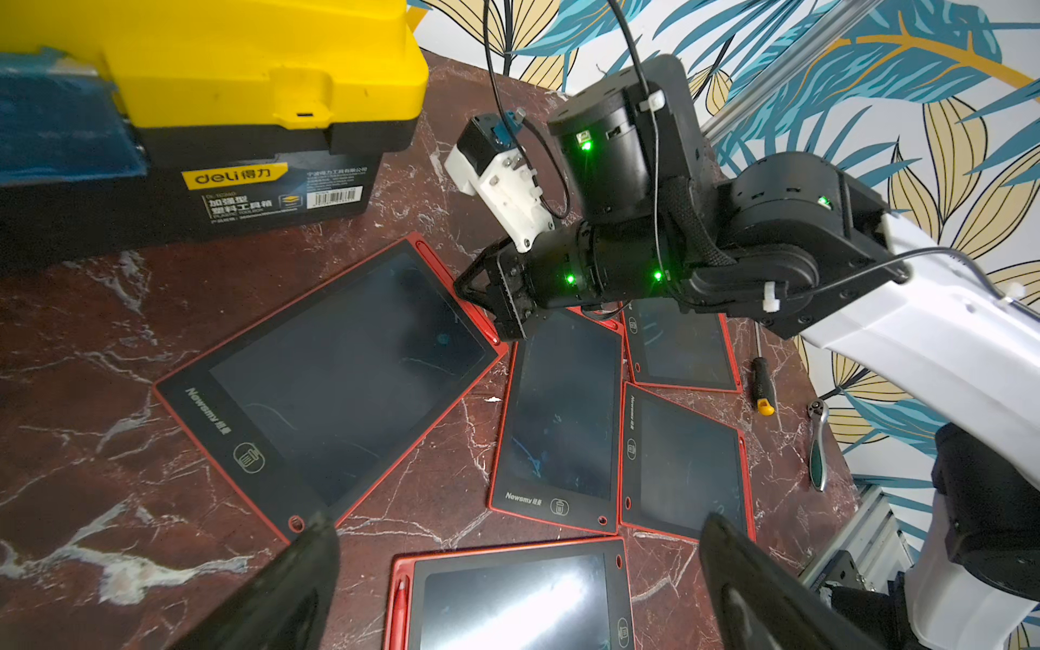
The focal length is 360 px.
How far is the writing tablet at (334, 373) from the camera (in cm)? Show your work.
Real size ≈ 14.2 cm
Edges: (282, 307), (401, 458)
Size in the image = √((401 - 282)² + (458 - 307)²) = 192 px
Distance = focal length · real size / size in the image = 360 · 14.2 / 192 = 26.6 cm
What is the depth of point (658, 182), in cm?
19.5
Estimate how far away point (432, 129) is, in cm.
41.5
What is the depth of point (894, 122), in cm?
59.6
